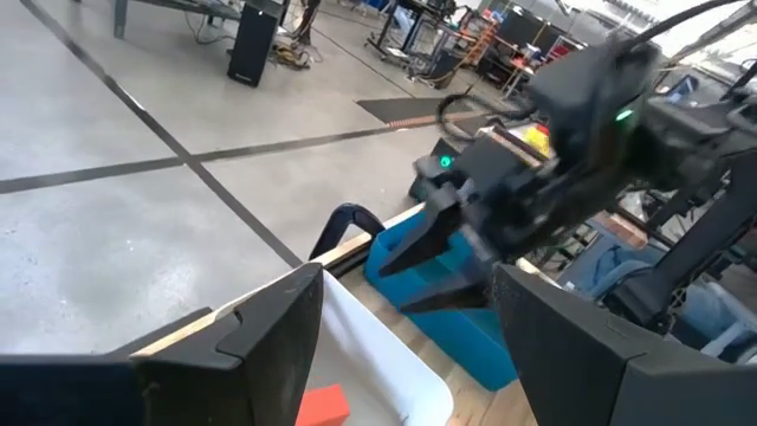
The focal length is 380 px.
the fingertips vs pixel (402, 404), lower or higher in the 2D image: higher
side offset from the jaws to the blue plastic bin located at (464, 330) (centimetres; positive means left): -9.1
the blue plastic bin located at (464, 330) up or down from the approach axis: down
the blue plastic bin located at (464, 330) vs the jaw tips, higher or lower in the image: lower
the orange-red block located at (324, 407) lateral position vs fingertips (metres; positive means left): +0.060
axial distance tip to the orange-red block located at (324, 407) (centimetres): 16.1
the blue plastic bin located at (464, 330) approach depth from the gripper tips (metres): 0.299
